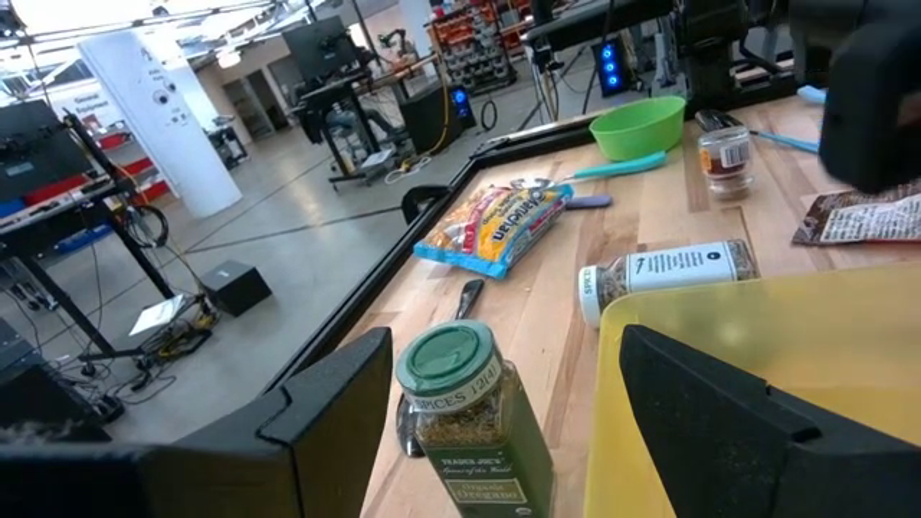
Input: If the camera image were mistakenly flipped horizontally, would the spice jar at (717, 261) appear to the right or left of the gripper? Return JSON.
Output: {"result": "left"}
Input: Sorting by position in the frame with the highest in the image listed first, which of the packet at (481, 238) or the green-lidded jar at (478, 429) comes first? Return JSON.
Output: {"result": "the packet"}
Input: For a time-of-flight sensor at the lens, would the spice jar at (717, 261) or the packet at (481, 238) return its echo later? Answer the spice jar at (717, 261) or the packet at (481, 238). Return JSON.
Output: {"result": "the packet"}
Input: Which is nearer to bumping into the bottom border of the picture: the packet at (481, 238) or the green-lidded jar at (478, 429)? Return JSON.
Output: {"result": "the green-lidded jar"}
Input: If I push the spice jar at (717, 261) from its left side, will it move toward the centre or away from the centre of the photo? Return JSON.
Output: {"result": "away from the centre"}
